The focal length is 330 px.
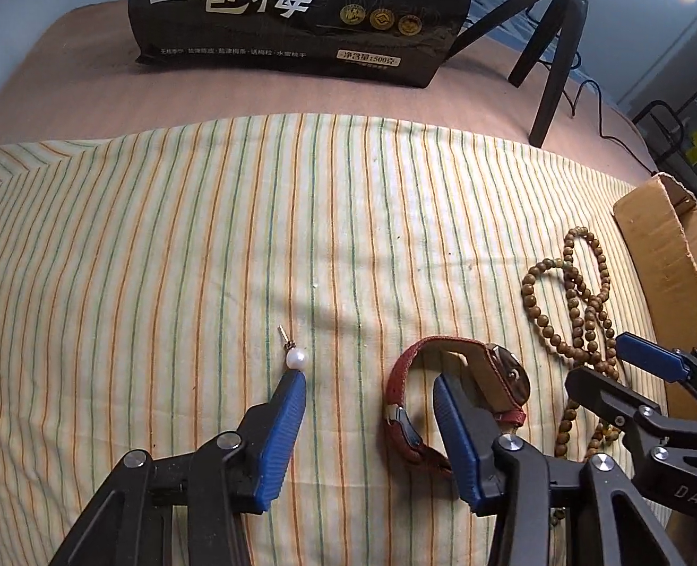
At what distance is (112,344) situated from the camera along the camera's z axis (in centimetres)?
10.4

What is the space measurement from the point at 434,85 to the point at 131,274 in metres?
0.255

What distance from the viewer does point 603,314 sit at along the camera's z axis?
160mm

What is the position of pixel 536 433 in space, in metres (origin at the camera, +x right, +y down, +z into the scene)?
(0.091, 0.073, 0.127)

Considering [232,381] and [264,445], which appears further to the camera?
[232,381]

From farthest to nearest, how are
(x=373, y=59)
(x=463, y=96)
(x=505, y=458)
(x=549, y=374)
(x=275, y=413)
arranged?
(x=463, y=96)
(x=373, y=59)
(x=549, y=374)
(x=275, y=413)
(x=505, y=458)

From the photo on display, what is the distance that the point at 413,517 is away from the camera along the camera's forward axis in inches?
4.06

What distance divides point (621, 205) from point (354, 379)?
271 millimetres

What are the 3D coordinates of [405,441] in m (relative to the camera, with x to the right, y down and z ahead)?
(0.019, 0.055, 0.103)

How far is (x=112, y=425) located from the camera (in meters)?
0.092

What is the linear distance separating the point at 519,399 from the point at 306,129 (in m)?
0.170

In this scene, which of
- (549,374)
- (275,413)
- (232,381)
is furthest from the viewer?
(549,374)

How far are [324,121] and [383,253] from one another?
0.089 m

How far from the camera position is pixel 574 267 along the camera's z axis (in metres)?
0.167

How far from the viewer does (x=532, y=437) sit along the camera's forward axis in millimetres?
126

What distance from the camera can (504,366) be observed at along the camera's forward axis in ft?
0.381

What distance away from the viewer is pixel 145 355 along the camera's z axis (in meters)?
0.106

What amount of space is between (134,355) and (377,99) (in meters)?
0.206

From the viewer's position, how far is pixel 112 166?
13.2 centimetres

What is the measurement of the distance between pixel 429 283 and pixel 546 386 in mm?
83

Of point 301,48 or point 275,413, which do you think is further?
point 301,48

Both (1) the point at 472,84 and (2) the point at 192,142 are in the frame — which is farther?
(1) the point at 472,84

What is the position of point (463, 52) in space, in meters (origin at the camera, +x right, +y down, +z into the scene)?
(0.123, -0.260, 0.282)
